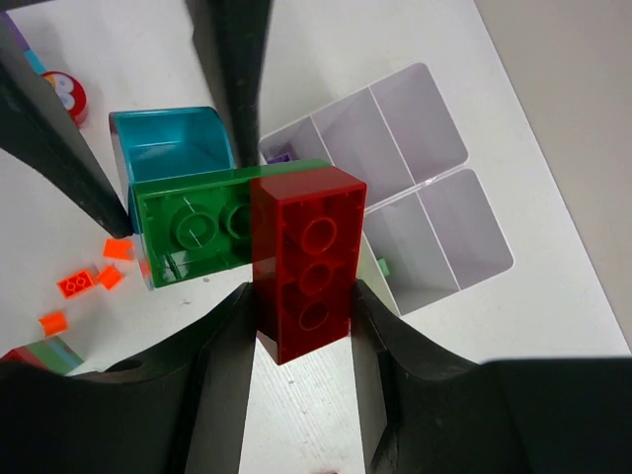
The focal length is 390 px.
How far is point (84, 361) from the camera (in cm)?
32.3
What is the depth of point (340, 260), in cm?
13.2
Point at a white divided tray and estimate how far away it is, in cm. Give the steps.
Location: (389, 133)
Edges: (340, 100), (434, 300)
Span in the image = sqrt((434 - 340)**2 + (300 - 100)**2) = 221 px
Physical span ~ 19.3 cm
Distance from the camera = focal length * physical span / span in the image = 390 * 19.3 / 221 = 34.1 cm
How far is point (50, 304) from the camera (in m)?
0.32
